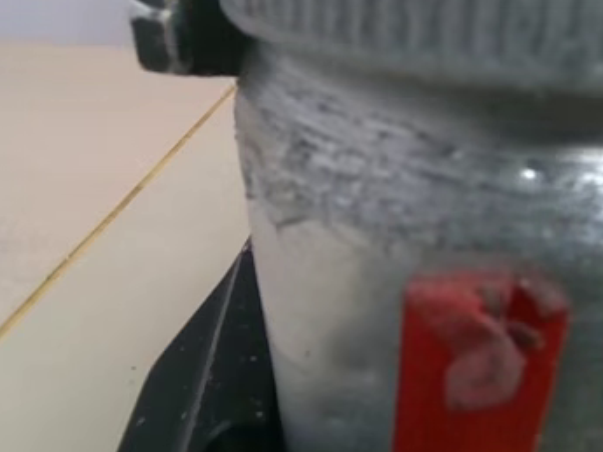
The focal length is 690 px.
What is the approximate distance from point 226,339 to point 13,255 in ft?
1.199

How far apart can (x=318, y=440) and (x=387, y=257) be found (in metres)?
0.018

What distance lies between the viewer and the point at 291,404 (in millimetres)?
62

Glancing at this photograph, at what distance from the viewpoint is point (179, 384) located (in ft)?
0.219

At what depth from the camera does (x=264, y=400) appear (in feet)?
0.207

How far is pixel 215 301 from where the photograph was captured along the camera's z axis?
77mm

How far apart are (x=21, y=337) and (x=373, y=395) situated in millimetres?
320

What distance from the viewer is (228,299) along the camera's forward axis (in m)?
0.074

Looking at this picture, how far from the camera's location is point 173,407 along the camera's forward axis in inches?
2.54

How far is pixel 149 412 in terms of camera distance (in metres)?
0.064

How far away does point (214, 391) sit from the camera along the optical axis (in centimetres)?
6.4

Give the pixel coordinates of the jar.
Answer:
[530, 339]

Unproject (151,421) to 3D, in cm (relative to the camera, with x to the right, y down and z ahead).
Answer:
(-1.3, 1.7, 6.4)

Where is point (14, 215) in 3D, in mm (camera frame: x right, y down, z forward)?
(-172, -7, 440)

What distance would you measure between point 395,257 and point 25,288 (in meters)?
0.355
